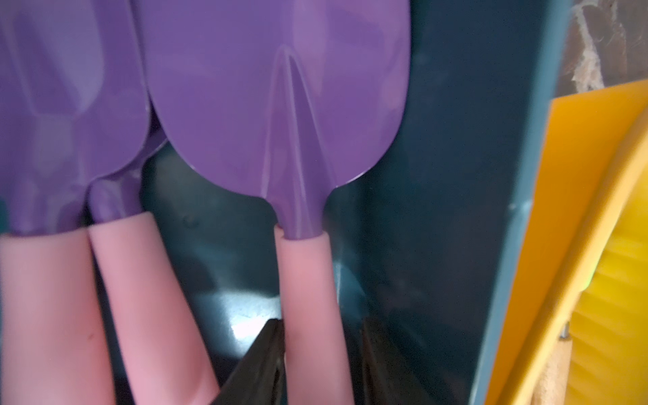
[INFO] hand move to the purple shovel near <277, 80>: Left: 14 mm, up: 88 mm, forward: 14 mm.
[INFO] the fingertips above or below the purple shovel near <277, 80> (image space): Below.
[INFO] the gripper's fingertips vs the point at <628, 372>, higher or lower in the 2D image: Higher.
